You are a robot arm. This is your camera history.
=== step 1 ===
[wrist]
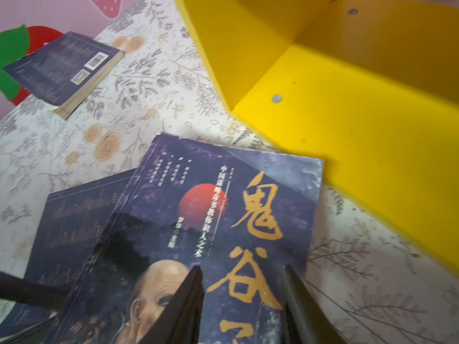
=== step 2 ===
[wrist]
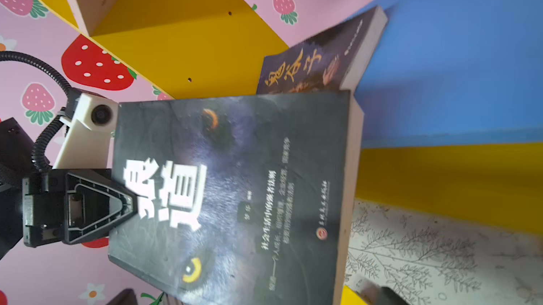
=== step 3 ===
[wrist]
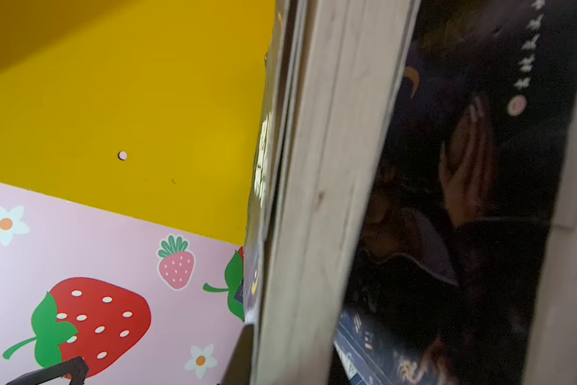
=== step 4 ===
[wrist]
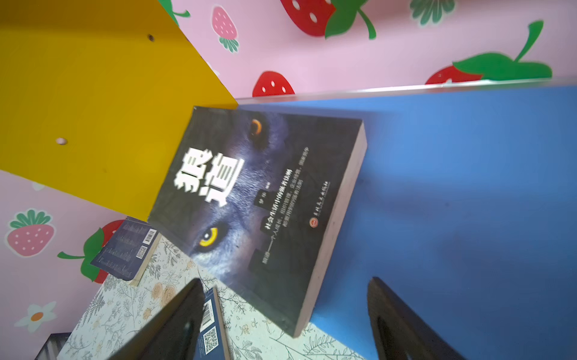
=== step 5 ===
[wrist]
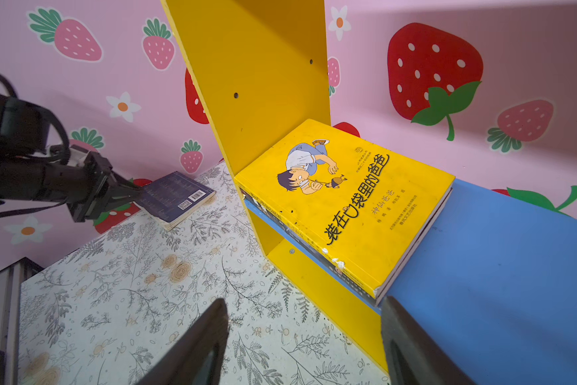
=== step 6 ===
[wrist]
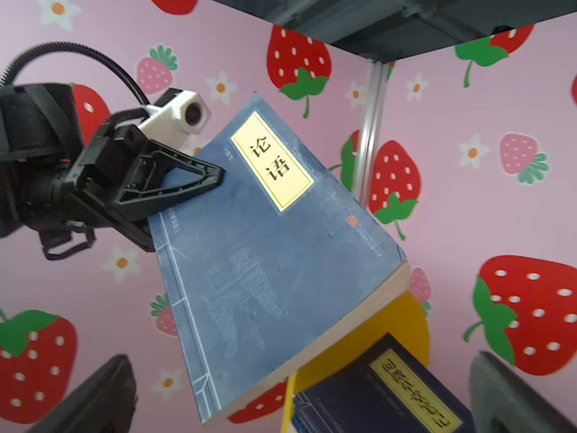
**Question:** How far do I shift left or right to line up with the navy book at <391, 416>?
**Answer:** 8.5 cm right

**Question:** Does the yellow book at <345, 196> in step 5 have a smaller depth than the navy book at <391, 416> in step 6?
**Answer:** yes

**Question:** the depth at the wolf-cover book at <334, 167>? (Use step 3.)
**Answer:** 5.7 cm

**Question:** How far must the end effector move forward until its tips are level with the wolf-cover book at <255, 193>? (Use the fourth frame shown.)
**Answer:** 8.5 cm

